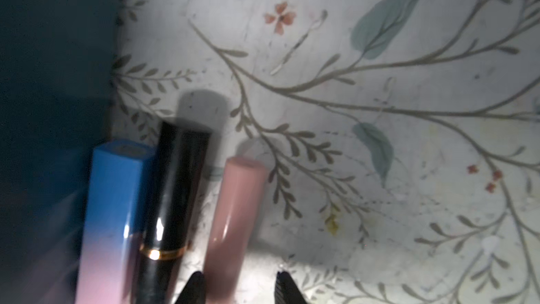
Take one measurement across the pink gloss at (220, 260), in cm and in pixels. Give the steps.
True size: about 1.5 cm
Edge pixels: (205, 257), (241, 264)
Apparent size = sqrt((241 - 205)^2 + (264 - 257)^2) = 37 px
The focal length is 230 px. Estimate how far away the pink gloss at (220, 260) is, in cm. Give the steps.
Distance = focal length * true size / apparent size = 230 * 1.5 / 37 = 9.3 cm
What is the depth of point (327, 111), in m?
0.095
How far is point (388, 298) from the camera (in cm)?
10.8
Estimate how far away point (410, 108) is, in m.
0.092
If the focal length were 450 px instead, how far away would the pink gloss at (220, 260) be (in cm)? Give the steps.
Distance = focal length * true size / apparent size = 450 * 1.5 / 37 = 18.2 cm
